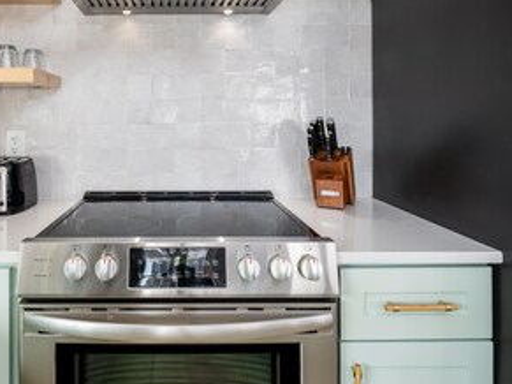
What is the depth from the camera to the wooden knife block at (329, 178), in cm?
192.1
